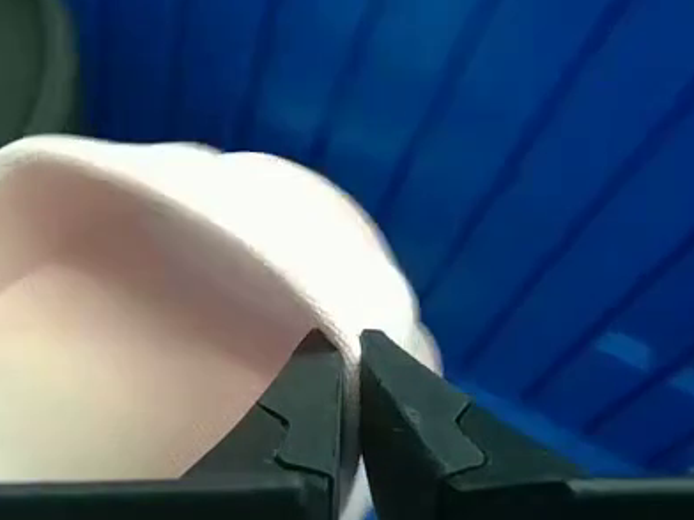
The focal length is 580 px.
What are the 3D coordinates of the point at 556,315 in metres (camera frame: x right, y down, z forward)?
(0.081, 0.022, 0.231)

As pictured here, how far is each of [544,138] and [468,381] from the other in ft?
0.39

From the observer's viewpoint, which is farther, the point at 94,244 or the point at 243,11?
the point at 243,11

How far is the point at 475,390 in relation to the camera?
265mm

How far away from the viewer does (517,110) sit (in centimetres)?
18.8

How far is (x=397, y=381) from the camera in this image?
0.08 m

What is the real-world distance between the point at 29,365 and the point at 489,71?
15.6 centimetres

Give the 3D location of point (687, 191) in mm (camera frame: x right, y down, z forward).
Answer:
(106, -21, 188)

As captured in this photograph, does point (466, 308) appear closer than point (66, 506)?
No

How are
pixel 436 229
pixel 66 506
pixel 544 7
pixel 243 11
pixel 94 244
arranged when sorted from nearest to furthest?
pixel 66 506 → pixel 94 244 → pixel 544 7 → pixel 243 11 → pixel 436 229

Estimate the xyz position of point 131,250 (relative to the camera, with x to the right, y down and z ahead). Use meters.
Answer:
(-0.052, -0.002, 0.134)

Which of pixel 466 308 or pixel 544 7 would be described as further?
pixel 466 308

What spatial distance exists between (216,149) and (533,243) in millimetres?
128

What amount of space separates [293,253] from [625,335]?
0.17 meters

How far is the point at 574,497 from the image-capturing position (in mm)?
40

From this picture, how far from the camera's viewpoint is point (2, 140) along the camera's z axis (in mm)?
128

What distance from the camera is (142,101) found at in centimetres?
22.9

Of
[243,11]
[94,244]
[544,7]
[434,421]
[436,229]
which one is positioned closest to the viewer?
[434,421]

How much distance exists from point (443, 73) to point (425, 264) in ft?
0.26

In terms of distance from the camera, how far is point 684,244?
0.20 metres

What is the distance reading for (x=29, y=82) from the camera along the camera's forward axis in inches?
5.44

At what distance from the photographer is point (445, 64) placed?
0.611 ft

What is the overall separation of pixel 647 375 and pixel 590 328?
0.100ft
